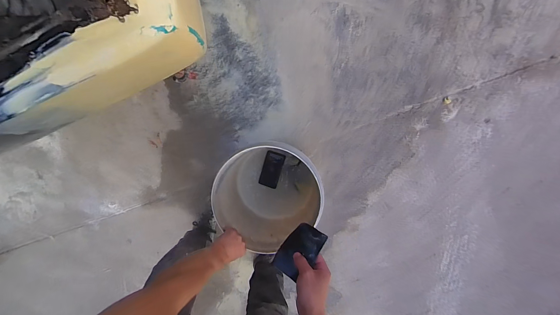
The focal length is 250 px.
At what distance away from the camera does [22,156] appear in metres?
1.101

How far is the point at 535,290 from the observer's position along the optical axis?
876 millimetres

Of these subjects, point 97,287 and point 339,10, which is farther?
point 97,287

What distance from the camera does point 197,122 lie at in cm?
103.7

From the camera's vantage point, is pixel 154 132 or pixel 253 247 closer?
pixel 253 247

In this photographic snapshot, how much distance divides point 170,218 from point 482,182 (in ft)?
4.154

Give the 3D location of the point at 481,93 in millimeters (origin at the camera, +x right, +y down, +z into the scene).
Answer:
(736, -234, 898)

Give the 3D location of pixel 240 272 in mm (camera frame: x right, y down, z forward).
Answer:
(-171, 500, 1065)

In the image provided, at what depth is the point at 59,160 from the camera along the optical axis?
3.585 ft

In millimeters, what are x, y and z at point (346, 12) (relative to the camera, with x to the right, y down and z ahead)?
(253, -550, 931)

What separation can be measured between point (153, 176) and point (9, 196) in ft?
2.264

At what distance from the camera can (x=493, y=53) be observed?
88.3 centimetres

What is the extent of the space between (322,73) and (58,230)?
1.359 meters

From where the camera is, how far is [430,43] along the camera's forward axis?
2.979 feet

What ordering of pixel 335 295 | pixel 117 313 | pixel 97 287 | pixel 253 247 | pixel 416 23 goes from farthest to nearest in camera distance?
1. pixel 97 287
2. pixel 335 295
3. pixel 416 23
4. pixel 253 247
5. pixel 117 313

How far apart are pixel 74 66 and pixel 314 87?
81.6cm

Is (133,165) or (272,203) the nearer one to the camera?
(272,203)

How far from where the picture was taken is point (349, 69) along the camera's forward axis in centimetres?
95.1

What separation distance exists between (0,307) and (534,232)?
93.19 inches

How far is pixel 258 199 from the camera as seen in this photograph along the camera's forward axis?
0.915 meters

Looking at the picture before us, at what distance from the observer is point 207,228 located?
935 millimetres

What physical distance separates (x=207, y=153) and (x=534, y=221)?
1.245 meters

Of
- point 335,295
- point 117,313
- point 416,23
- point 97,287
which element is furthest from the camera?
point 97,287
